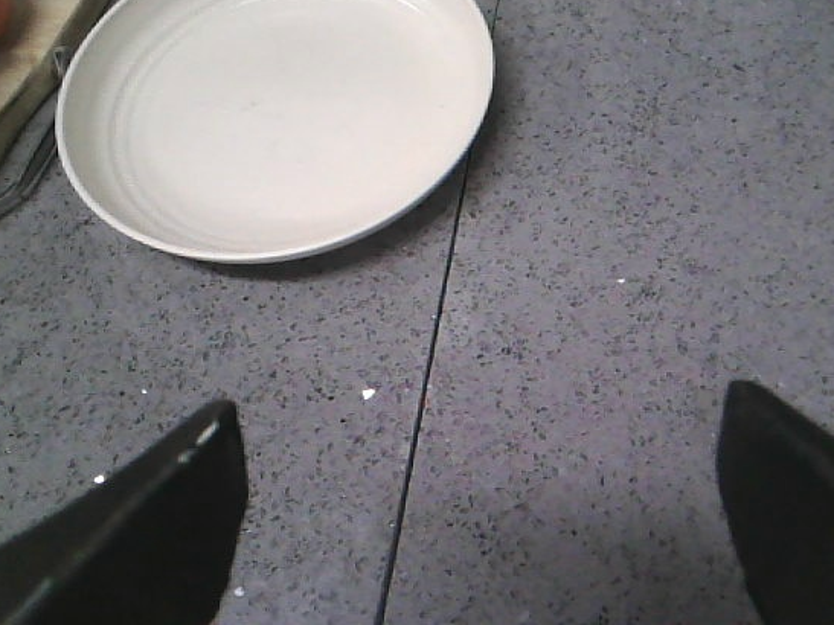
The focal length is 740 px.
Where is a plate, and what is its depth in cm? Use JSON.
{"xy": [273, 92], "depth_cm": 36.4}
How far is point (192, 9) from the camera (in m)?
0.395
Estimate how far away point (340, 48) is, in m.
0.375
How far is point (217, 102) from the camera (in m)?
0.363
